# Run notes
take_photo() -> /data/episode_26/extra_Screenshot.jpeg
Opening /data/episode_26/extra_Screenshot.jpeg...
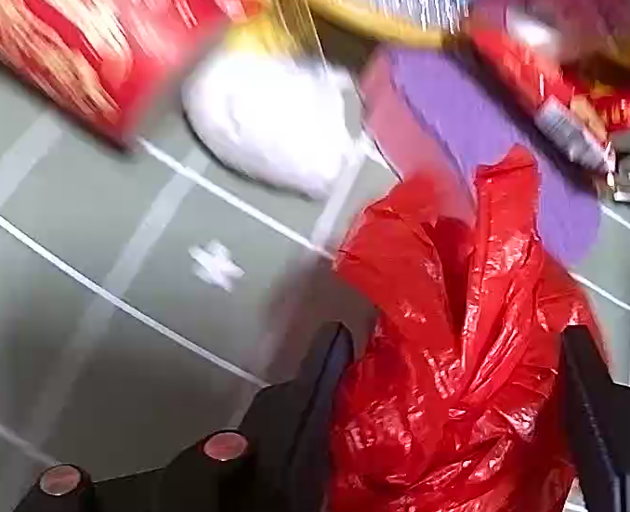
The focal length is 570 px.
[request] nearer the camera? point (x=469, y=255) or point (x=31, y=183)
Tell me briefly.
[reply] That's point (x=469, y=255).
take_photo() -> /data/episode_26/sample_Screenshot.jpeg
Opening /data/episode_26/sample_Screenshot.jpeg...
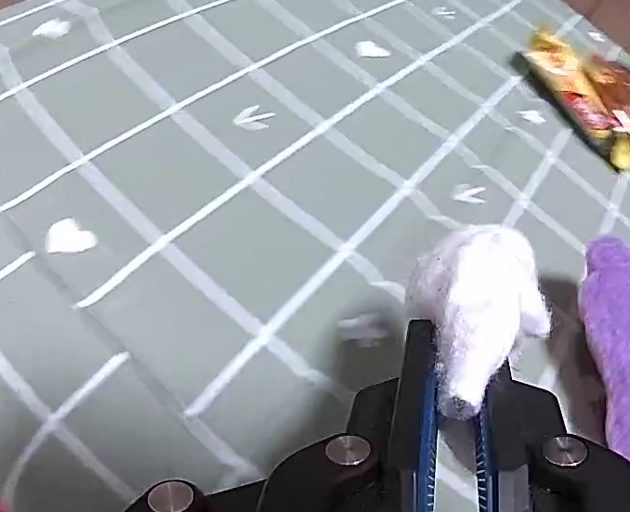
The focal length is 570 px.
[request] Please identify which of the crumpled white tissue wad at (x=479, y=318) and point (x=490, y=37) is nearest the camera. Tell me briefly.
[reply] The crumpled white tissue wad at (x=479, y=318) is the nearer one.
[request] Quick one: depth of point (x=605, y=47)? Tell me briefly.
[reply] The depth is 430 millimetres.
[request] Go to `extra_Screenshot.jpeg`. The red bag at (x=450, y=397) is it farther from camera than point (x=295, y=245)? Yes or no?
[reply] No
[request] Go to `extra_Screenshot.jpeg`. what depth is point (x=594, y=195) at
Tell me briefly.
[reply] Looks like 202 millimetres.
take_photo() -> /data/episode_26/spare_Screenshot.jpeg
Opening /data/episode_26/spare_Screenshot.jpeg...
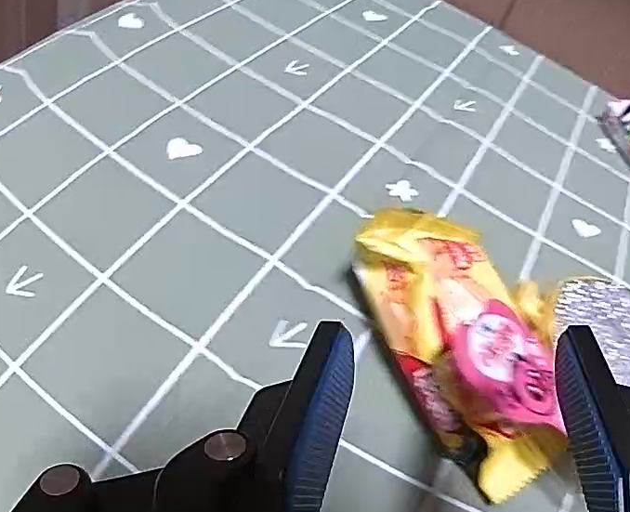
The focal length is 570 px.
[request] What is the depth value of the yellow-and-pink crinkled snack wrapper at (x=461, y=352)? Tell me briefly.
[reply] That's 165 millimetres.
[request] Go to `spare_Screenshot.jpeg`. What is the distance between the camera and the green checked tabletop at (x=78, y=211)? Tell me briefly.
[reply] Around 221 millimetres.
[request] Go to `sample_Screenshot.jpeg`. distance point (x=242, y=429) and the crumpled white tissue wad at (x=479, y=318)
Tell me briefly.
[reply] About 90 millimetres.
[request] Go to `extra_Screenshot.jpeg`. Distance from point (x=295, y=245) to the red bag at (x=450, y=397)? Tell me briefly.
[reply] About 96 millimetres.
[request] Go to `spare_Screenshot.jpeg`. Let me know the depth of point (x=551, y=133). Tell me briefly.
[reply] The camera is 331 millimetres from point (x=551, y=133).
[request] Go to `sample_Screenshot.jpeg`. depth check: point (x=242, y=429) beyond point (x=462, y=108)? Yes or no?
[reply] No
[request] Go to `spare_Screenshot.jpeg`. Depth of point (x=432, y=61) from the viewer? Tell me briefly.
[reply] Its depth is about 351 millimetres.
